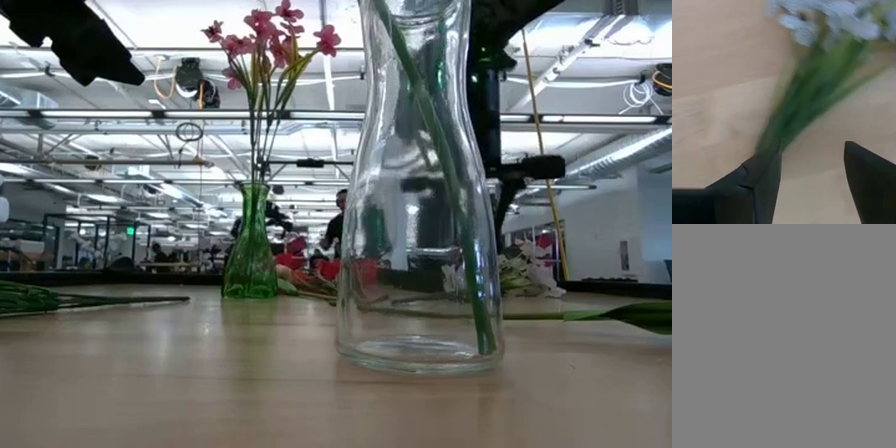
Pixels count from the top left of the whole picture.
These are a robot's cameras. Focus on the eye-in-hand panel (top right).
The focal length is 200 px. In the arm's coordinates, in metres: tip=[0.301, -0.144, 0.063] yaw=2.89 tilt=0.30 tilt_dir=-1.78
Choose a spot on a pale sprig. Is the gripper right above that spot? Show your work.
Pale sprig: pixel (869, 19)
Spot straight below the gripper: (808, 127)
Error right in the image ≈ 0.049 m
Error up in the image ≈ 0.092 m
Image right, in the arm's axes = (cos(yaw), sin(yaw)) = (cos(2.89), sin(2.89)) = (-0.969, 0.249)
Image up, in the arm's axes = (-sin(yaw), cos(yaw)) = (-0.249, -0.969)
Move = error right * image right + error up * image up = 0.049 * (-0.969, 0.249) + 0.092 * (-0.249, -0.969) = (-0.070, -0.077) m
Target = tip + move = (0.301, -0.144) + (-0.070, -0.077) = (0.231, -0.221) m
Distance to move = sqrt((-0.070)^2 + (-0.077)^2) = 0.104 m
Lined up (within 0.02 m)? 0.104 >= 0.02, so no
